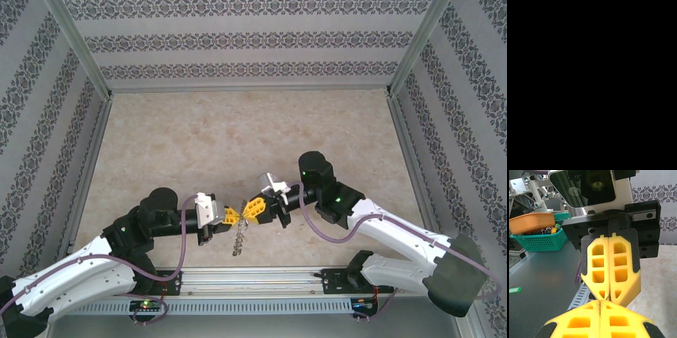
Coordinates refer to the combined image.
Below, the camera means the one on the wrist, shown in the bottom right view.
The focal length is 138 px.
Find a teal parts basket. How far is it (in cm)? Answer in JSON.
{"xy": [540, 241], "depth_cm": 66.3}
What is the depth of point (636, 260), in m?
0.114
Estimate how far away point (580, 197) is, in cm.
12.0
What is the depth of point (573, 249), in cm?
69.1
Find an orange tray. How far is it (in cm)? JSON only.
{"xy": [528, 222], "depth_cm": 61.1}
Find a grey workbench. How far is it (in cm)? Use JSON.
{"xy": [530, 289], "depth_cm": 49.8}
